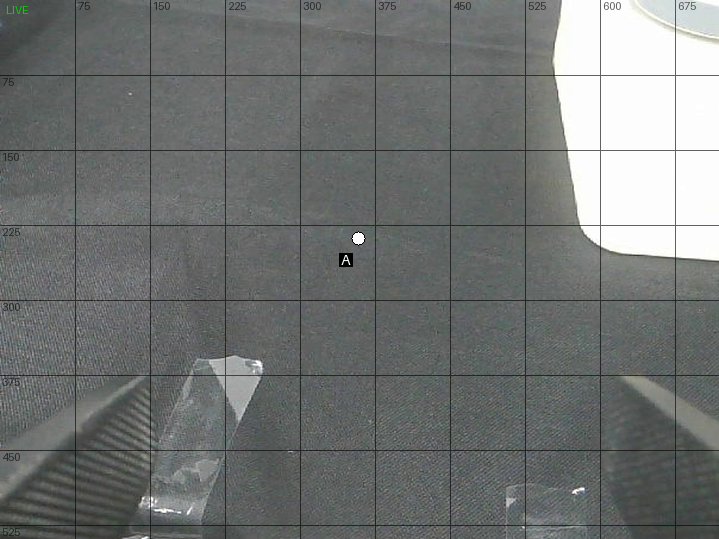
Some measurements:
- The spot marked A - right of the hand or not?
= no
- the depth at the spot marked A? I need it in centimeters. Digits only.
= 47.0
